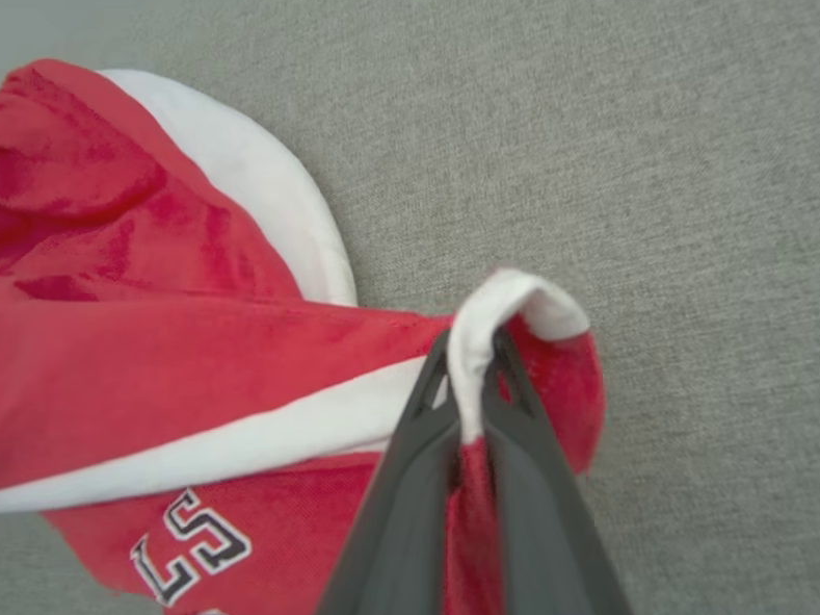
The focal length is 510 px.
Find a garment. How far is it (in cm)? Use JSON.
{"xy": [117, 370], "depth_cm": 12.2}
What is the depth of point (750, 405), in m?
0.113
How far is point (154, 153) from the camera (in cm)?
17.4
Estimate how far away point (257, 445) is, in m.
0.109
